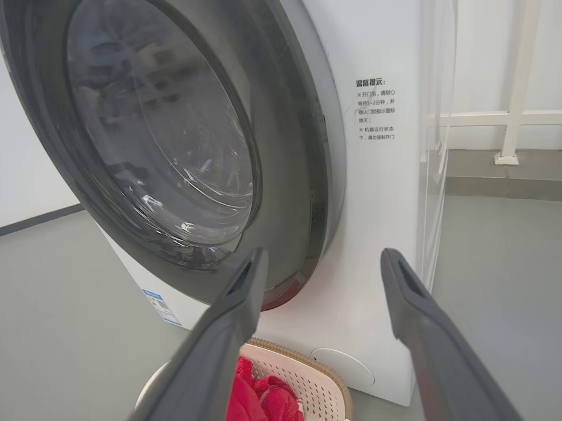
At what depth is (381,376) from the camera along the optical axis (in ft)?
1.275

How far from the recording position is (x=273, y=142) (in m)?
0.222

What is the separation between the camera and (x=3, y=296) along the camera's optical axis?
99.2cm

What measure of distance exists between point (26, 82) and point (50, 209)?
4.175 ft

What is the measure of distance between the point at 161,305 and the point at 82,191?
0.306 m

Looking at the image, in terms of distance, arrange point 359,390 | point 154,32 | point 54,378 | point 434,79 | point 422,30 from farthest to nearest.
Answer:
point 54,378 → point 359,390 → point 154,32 → point 434,79 → point 422,30

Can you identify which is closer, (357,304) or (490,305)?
(357,304)

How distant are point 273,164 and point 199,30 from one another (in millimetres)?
109

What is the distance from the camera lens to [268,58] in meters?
0.185

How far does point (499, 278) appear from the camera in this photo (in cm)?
57.3

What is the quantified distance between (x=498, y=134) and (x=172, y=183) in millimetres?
953

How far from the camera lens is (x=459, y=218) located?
76.1cm

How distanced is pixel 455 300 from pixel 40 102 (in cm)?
77.2

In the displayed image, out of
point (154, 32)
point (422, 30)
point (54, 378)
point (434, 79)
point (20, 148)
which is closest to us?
point (422, 30)

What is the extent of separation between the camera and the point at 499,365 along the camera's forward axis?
431 millimetres

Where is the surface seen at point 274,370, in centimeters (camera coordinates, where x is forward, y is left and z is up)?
(44.9, 0.9, -25.0)

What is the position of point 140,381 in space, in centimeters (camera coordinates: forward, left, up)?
(59.1, 27.6, -34.0)

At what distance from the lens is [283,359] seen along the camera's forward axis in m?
0.427

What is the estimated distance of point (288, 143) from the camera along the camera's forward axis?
0.212m

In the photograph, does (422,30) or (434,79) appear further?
(434,79)

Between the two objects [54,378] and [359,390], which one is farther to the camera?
[54,378]

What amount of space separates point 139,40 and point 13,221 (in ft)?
4.884

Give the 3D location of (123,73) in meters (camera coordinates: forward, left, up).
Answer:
(0.369, 0.193, 0.168)
